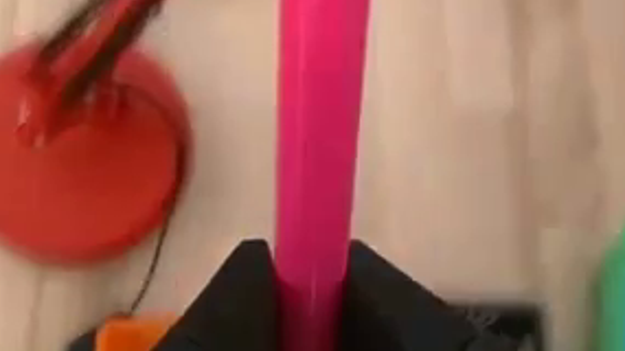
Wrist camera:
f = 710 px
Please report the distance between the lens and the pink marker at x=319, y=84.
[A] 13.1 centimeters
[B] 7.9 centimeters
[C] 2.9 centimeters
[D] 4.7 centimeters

B

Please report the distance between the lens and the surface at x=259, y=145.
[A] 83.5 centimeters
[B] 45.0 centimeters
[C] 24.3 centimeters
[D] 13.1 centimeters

B

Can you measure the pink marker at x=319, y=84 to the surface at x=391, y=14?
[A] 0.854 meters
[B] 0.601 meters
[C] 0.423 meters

C

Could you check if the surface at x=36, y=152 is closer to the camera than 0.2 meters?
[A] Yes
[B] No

B

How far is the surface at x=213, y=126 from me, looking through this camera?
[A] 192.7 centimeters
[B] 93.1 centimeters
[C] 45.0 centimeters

C

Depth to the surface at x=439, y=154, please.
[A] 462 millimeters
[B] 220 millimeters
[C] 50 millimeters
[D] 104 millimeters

A

